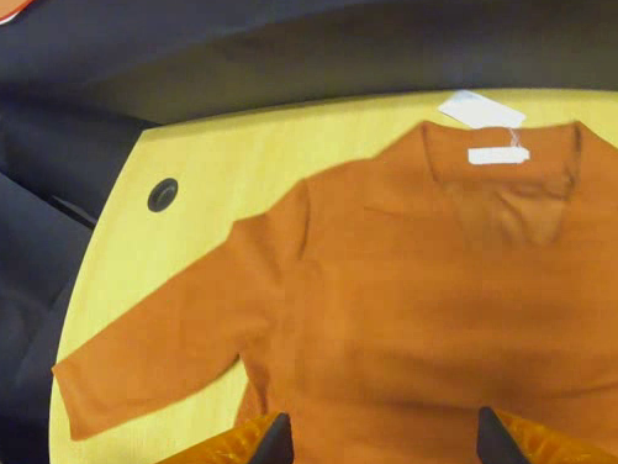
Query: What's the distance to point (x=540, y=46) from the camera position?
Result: about 28.6 centimetres
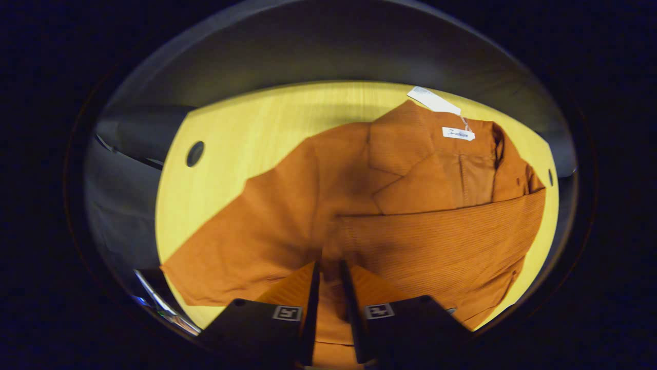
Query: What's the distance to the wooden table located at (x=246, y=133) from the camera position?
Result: about 21.8 centimetres
